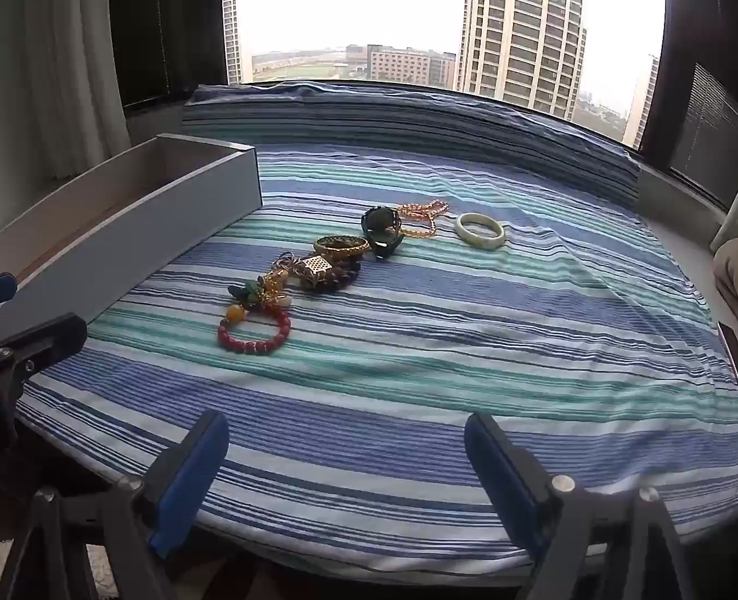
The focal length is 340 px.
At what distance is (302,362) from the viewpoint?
297 millimetres

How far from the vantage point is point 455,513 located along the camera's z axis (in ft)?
0.676

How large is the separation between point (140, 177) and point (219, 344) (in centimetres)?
49.4

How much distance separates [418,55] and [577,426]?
0.894 m

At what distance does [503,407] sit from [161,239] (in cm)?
42.9

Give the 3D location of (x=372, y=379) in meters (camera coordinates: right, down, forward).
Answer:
(0.004, 0.069, 0.289)

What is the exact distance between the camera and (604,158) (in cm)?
63.5

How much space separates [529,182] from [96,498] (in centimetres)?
79.5

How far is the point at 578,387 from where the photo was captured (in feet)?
0.950

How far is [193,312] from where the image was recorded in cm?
33.1

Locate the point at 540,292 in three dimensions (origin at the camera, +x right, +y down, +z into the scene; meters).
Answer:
(0.218, -0.012, 0.390)

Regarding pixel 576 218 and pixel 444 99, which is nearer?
pixel 576 218

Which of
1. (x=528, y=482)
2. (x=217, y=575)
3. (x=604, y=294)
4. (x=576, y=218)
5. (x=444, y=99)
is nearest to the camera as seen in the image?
(x=528, y=482)

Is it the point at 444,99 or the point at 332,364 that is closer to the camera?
the point at 332,364

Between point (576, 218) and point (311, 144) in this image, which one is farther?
point (311, 144)

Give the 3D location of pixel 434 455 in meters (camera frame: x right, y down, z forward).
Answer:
(0.053, 0.120, 0.240)

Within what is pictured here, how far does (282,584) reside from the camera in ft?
0.812

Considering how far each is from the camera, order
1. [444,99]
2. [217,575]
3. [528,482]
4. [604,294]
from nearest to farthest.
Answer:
[528,482] < [217,575] < [604,294] < [444,99]

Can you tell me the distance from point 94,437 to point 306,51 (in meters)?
0.975

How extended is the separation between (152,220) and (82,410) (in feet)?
0.774

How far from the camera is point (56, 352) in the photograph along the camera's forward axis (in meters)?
0.093

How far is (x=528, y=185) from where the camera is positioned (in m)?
0.638

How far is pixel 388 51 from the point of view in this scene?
2.369ft
